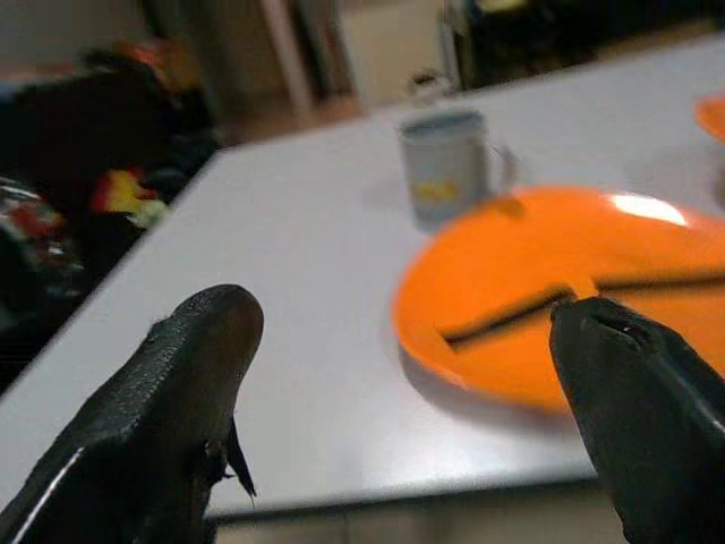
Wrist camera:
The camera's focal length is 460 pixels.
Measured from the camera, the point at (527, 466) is 21.7 cm away.
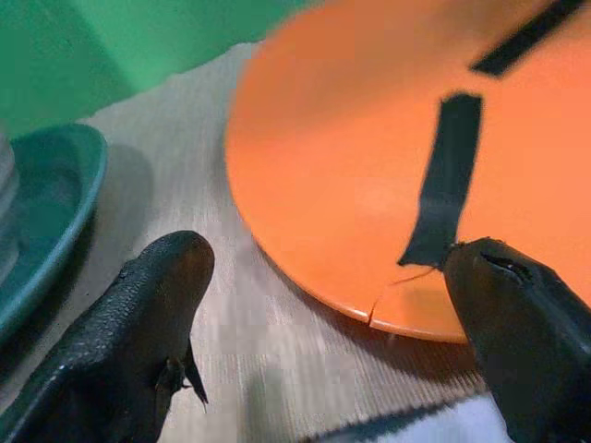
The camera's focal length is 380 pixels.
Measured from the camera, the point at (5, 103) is 33.1 cm away.
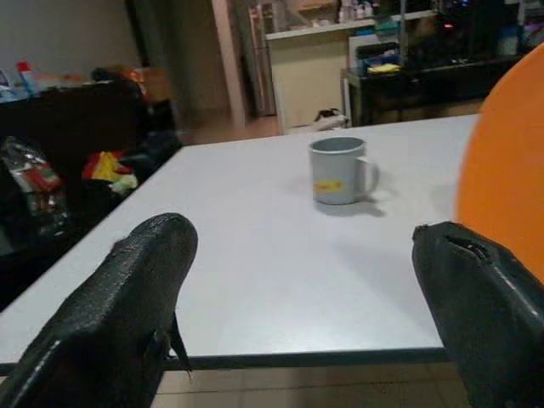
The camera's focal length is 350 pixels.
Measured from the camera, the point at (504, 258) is 7.0 cm away.
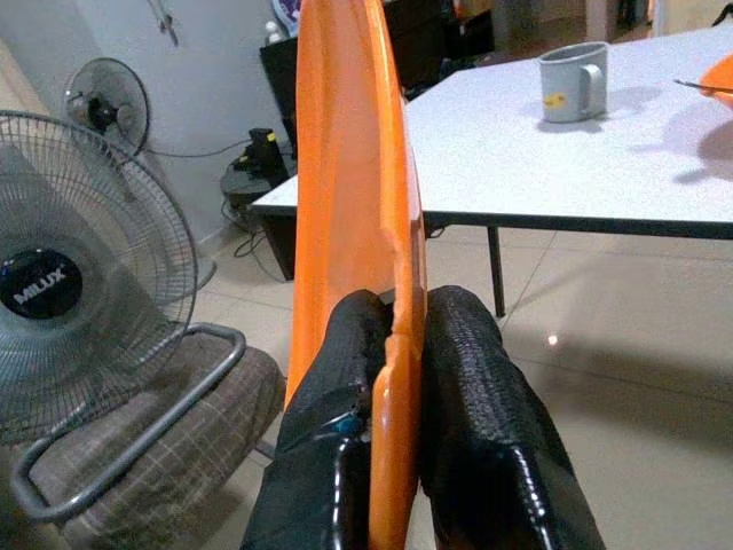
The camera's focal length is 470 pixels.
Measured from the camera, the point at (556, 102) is 55.9 cm away.
